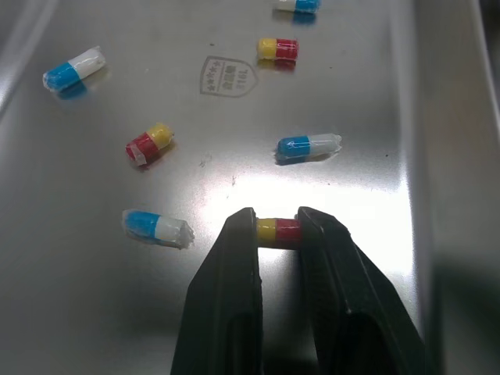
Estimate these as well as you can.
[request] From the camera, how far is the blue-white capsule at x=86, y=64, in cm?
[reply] 12.0 cm
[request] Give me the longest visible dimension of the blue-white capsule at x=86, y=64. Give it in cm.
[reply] 2.5 cm
